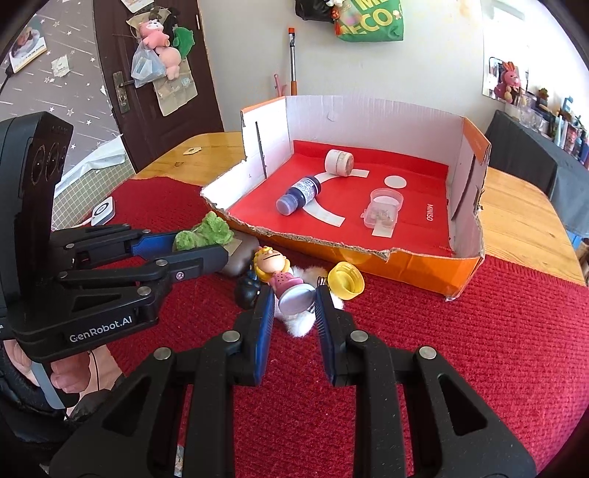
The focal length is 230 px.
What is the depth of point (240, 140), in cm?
51.3
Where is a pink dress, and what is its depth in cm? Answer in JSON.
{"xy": [281, 281], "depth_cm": 11.8}
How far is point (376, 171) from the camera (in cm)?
31.5
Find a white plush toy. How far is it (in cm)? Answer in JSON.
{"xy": [299, 324], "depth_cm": 15.8}
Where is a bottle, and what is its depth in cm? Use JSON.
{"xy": [303, 191], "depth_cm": 25.2}
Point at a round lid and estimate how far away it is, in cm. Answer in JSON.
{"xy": [297, 299], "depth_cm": 11.0}
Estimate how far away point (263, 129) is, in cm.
29.9
